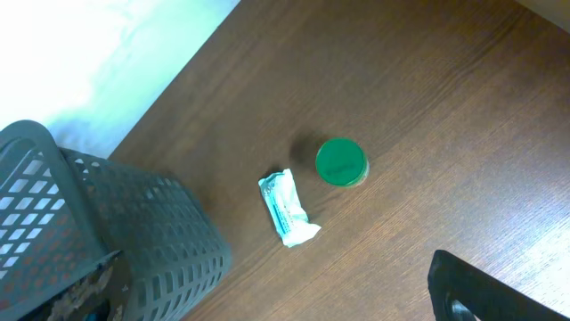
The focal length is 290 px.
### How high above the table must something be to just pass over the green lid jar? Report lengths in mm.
84

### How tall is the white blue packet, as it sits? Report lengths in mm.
44

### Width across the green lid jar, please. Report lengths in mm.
65

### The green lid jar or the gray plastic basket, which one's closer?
green lid jar

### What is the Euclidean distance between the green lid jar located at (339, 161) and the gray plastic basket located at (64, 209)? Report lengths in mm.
452

